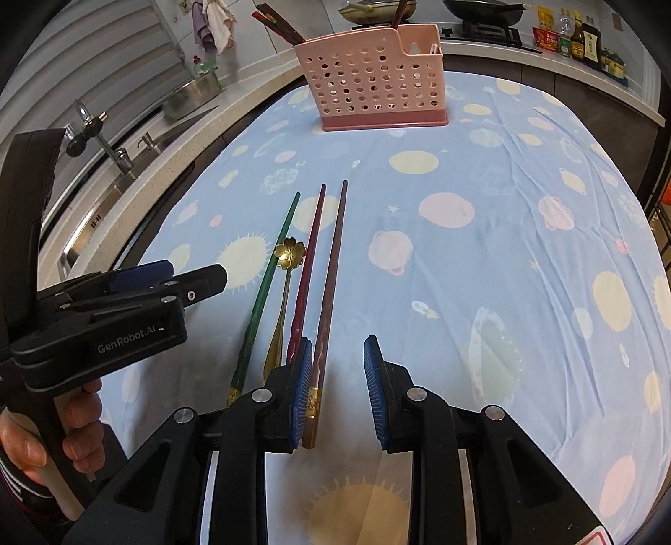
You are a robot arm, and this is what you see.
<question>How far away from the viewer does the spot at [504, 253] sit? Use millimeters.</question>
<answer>164 mm</answer>
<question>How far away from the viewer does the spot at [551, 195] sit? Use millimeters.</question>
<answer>177 mm</answer>
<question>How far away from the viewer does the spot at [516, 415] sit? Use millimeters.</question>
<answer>109 mm</answer>
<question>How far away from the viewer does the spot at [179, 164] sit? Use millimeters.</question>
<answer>381 mm</answer>
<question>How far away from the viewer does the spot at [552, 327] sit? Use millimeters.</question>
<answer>126 mm</answer>
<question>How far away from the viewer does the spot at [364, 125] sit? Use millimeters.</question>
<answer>311 mm</answer>
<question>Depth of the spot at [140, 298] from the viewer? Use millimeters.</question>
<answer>85 mm</answer>
